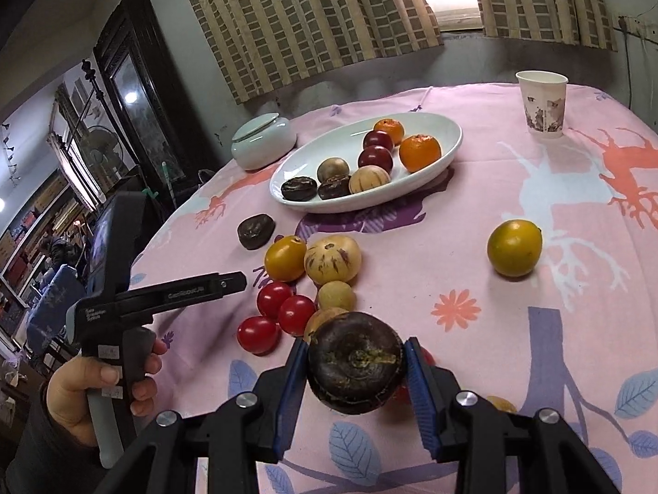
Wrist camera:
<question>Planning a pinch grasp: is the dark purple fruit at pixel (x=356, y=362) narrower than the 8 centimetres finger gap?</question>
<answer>Yes.</answer>
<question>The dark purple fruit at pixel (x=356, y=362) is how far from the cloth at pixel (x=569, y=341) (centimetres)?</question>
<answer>Straight line: 13.4 centimetres.</answer>
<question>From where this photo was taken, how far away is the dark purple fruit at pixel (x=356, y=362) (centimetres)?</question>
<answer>Somewhere near 10.3 centimetres.</answer>
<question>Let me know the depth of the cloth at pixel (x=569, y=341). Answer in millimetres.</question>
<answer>The camera is 135 millimetres from the cloth at pixel (x=569, y=341).</answer>
